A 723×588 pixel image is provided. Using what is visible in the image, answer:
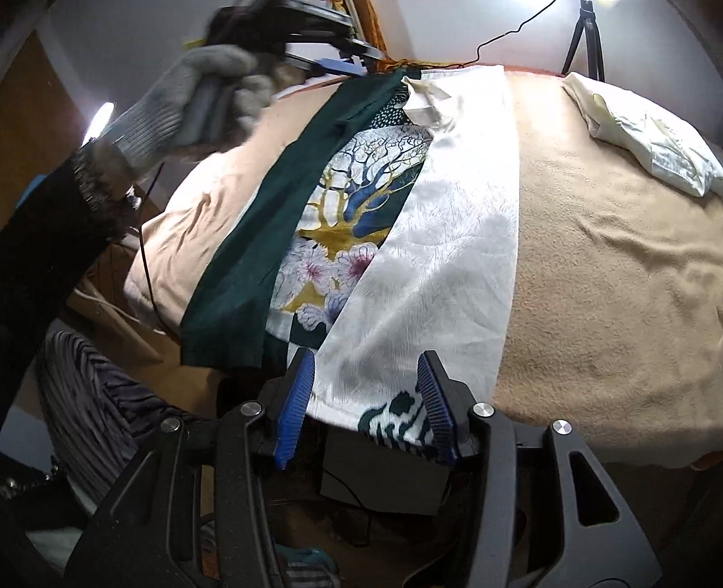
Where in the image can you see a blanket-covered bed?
[610,281]

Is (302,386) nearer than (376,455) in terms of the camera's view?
Yes

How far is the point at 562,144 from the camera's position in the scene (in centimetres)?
21.1

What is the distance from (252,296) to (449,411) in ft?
0.60

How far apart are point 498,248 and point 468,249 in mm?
22

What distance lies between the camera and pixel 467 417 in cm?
7.5

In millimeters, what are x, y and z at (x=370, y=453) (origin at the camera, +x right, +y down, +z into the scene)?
(13, 300, 437)

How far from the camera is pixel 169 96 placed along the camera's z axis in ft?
0.42

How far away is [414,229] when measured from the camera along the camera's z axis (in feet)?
0.67

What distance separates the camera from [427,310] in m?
0.17

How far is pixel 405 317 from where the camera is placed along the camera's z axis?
0.17m

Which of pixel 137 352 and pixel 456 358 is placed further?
pixel 137 352

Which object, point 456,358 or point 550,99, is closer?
point 456,358

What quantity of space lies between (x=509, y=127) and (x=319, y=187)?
0.742 ft

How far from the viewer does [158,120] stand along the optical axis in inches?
5.15

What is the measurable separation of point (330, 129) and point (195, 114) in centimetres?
22.2

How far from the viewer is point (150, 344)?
74.7 cm

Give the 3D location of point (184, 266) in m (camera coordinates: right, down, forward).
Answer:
(-0.220, -0.025, 0.290)
